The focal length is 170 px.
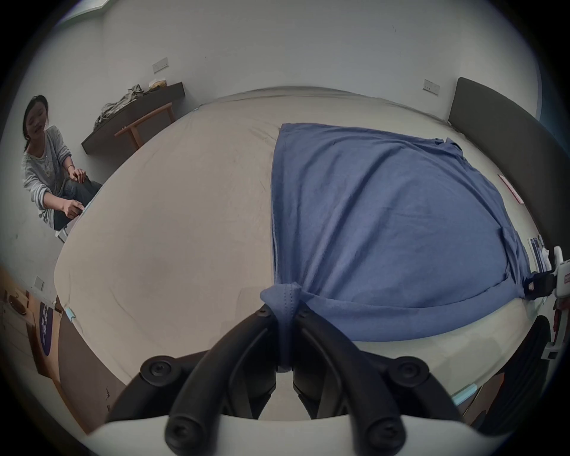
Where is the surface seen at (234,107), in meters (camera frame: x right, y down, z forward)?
(-0.246, -0.594, 0.662)

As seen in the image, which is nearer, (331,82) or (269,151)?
(269,151)

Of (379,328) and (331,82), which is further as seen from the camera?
(331,82)

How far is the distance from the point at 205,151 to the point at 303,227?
331 mm

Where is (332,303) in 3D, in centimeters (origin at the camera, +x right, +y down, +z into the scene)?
(4.0, 6.4, 13.2)

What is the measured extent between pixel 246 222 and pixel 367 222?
154 millimetres

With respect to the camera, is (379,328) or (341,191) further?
(341,191)

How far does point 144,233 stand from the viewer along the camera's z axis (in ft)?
0.706

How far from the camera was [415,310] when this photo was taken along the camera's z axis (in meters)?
0.120

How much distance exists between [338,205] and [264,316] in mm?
177

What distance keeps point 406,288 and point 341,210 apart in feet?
0.407

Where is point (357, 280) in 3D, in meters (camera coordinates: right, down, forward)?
(0.072, 0.052, 0.154)

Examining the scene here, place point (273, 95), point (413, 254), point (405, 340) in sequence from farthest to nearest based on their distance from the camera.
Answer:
point (273, 95)
point (413, 254)
point (405, 340)

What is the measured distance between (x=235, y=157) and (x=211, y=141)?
151 millimetres

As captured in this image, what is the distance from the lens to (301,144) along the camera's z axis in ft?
1.112

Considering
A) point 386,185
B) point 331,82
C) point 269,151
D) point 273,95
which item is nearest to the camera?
point 386,185

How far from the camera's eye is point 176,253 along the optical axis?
191 millimetres

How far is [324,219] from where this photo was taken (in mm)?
208

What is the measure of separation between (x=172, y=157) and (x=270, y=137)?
27.7cm

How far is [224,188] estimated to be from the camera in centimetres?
26.0

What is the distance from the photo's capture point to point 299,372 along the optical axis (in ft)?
0.249

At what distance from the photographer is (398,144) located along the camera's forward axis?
340 millimetres

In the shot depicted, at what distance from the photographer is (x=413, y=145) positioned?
1.155 feet
